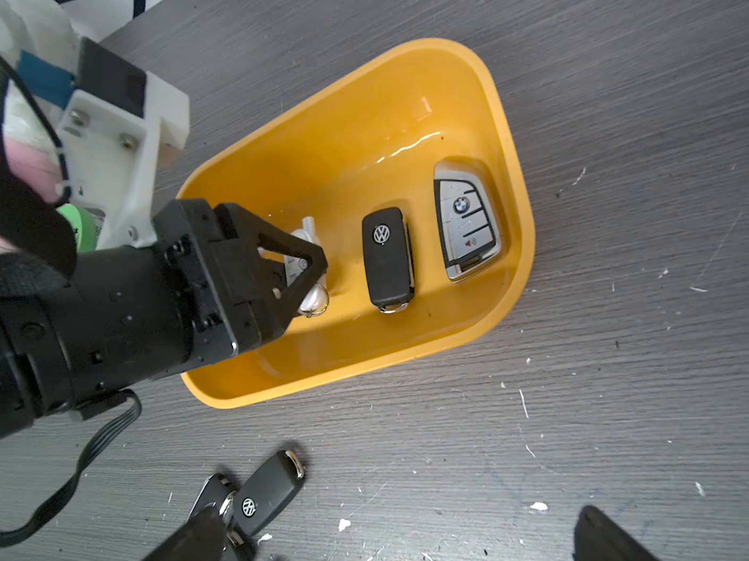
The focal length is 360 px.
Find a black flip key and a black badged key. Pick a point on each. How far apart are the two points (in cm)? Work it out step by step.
Black flip key: pixel (384, 228), depth ≈ 24.6 cm
Black badged key: pixel (274, 483), depth ≈ 27.0 cm
Offset across the image ≈ 19.4 cm
Depth offset = 27.0 - 24.6 = 2.4 cm
Distance = sqrt(offset across the image^2 + depth offset^2) = sqrt(19.4^2 + 2.4^2) = 19.5 cm
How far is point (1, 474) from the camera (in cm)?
44.5
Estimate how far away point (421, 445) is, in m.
0.244
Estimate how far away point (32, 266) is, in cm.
10.9
